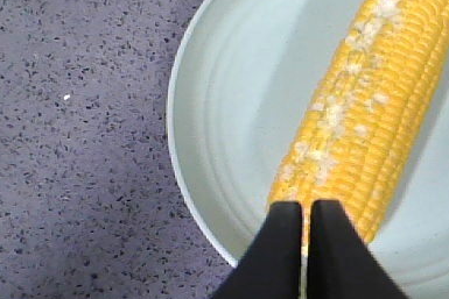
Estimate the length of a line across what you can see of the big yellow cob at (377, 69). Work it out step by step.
Actual size ≈ 4.7 cm
Edges: (335, 52), (433, 93)
Apparent size = √((433 − 335)² + (93 − 52)²) = 106 px
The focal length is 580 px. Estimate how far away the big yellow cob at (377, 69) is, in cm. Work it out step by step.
Depth = focal length × actual size ÷ apparent size = 580 × 4.7 ÷ 106 = 25.7 cm
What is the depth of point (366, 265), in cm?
9.0
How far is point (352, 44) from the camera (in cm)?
25.3
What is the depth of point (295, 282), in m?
0.087
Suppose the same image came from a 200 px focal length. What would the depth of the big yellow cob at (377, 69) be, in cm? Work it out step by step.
Depth = focal length × actual size ÷ apparent size = 200 × 4.7 ÷ 106 = 8.9 cm
